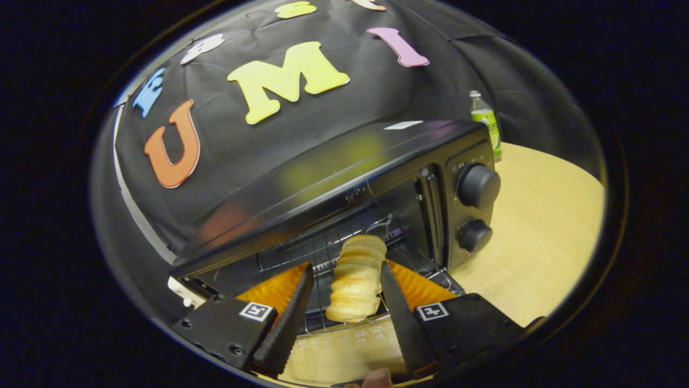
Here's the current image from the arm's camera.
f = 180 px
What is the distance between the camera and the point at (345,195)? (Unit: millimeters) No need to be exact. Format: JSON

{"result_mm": 88}

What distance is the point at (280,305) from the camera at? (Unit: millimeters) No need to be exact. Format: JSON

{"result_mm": 77}

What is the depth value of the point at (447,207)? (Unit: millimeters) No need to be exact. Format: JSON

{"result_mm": 111}

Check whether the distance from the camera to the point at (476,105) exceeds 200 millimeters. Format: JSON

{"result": true}

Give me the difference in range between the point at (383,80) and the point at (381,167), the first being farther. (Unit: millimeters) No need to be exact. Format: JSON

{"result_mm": 336}

